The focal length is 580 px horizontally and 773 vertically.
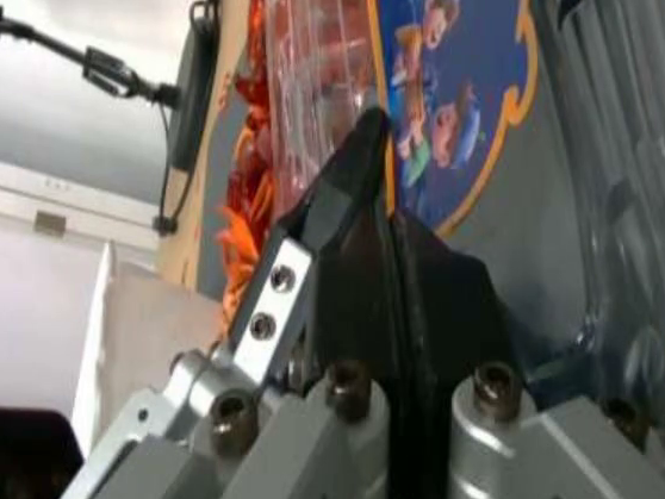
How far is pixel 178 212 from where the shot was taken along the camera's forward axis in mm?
733

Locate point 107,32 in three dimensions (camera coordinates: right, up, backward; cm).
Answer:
(-33.9, 24.5, -86.2)

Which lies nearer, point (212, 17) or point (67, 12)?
point (212, 17)

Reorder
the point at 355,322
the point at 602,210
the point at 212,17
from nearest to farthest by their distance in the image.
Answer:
the point at 355,322 → the point at 602,210 → the point at 212,17

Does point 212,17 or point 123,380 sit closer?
point 123,380

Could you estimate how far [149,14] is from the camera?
83.9 centimetres

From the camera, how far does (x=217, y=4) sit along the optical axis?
27.34 inches

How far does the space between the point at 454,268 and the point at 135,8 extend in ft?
2.685

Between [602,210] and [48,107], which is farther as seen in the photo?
[48,107]

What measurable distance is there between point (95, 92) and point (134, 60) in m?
0.098

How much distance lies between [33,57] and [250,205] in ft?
2.391

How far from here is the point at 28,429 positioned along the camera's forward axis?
0.172 m

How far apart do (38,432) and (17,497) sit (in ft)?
0.059

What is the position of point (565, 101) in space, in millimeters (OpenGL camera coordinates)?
(59, 28, -144)

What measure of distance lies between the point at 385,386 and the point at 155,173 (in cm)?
107.9

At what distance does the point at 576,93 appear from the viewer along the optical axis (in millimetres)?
143

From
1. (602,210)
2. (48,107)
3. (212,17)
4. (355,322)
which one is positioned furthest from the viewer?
(48,107)

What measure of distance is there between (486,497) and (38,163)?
111.8cm

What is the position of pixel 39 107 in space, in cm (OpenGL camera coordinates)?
(-50.0, 18.2, -98.2)

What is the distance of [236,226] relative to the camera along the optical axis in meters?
0.371

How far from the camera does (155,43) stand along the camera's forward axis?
0.879 m

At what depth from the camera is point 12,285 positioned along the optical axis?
88.5 cm

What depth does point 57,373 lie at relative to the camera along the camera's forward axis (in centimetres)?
96.3
